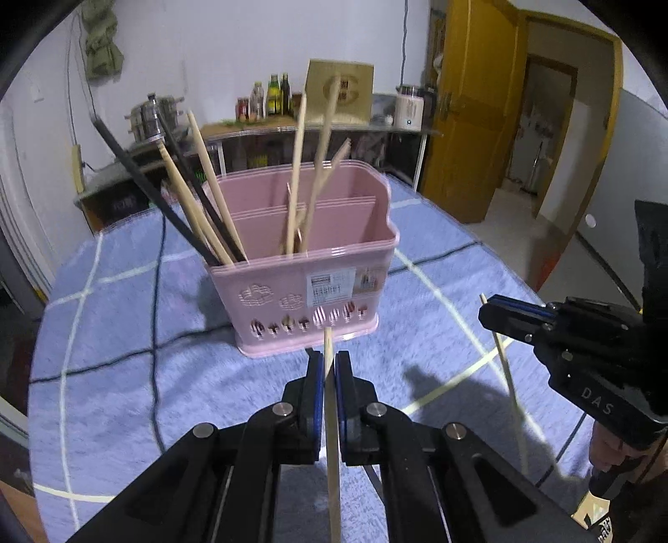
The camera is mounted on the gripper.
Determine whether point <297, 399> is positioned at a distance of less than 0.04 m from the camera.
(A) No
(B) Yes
(A) No
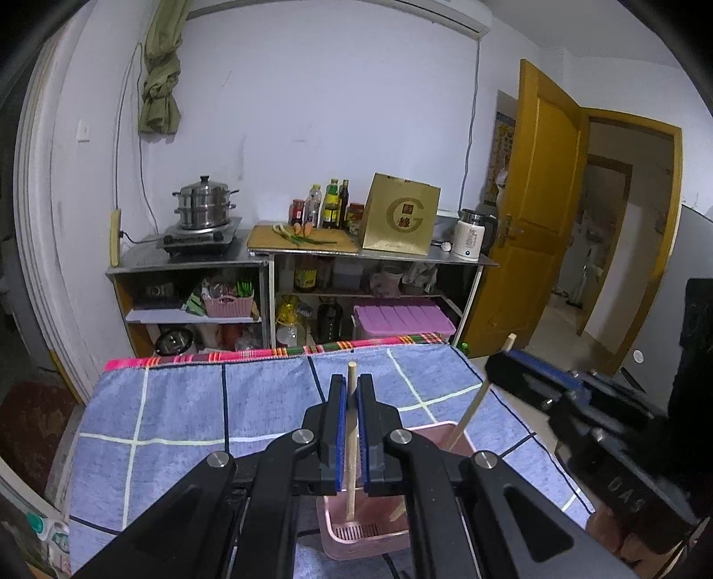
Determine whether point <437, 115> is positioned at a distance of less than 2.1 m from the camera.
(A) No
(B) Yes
(B) Yes
